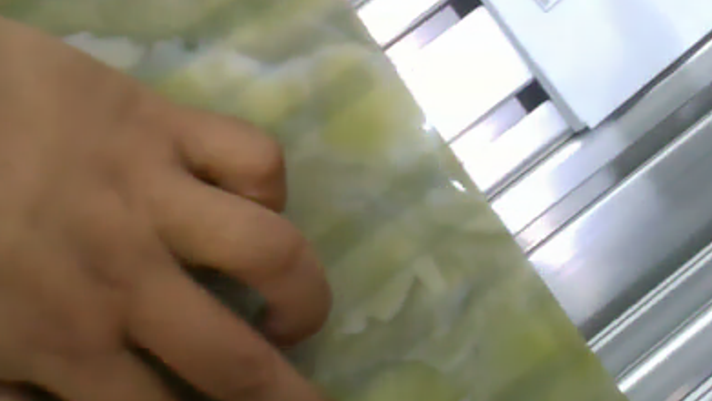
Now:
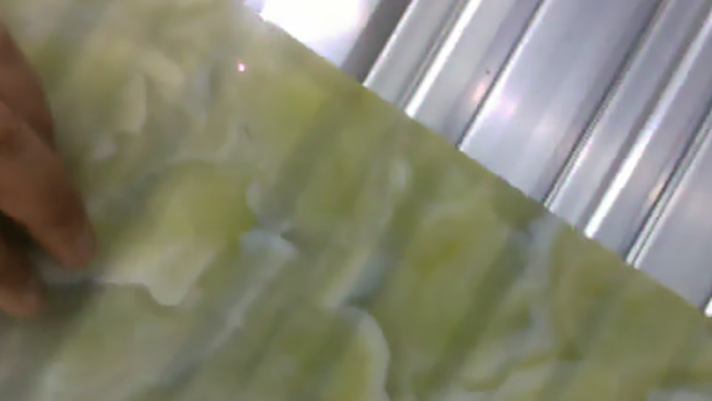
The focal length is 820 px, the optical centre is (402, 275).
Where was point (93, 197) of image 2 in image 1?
[327, 365]
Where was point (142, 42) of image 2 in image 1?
[423, 248]
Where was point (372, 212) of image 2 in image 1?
out of view
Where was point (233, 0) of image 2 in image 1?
[512, 240]
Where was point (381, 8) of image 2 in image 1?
[633, 289]
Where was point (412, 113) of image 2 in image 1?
[626, 391]
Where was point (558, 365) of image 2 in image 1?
out of view
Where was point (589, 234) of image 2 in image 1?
out of view
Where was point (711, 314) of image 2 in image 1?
out of view
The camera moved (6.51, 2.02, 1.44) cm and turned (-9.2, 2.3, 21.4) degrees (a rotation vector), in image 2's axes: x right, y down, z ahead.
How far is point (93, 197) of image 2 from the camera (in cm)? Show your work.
Match in image 1: (327, 365)
Lens distortion: small
Corrected for the turn = (327, 365) rotated by (9.2, -2.3, -21.4) degrees = (309, 263)
Shift in x = 309 - 93 = 216 px
Pixels from centre = 309 - 402 = -93 px
Depth = (focal length * move right - pixels from centre * move ahead) / shift = (820 * 6.51 - (-93) * 1.44) / 216 = (5338.2 - (-133.92)) / 216 = 5472.12 / 216 = 25.3 cm
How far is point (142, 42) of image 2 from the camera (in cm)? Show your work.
Match in image 1: (423, 248)
Lens distortion: small
Corrected for the turn = (423, 248) rotated by (9.2, -2.3, -21.4) degrees = (355, 118)
Shift in x = 355 - 142 = 213 px
Pixels from centre = 355 - 402 = -47 px
Depth = (focal length * move right - pixels from centre * move ahead) / shift = (820 * 6.51 - (-47) * 1.44) / 213 = (5338.2 - (-67.68)) / 213 = 5405.88 / 213 = 25.4 cm
